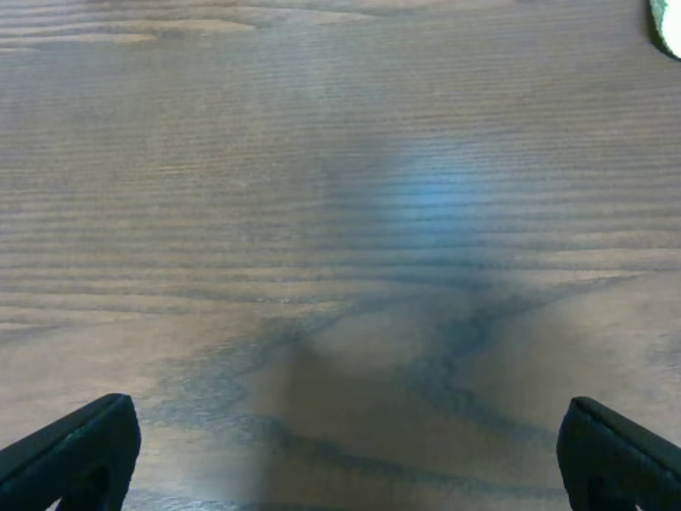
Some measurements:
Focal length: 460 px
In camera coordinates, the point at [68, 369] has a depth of 201 millimeters.
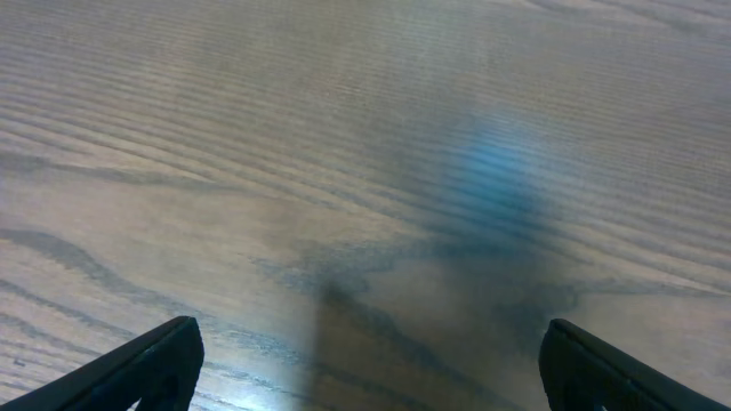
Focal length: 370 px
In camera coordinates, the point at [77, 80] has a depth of 243 millimeters.
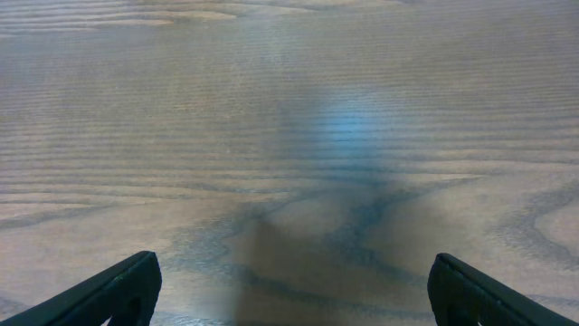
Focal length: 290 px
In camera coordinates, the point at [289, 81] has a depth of 245 millimeters.
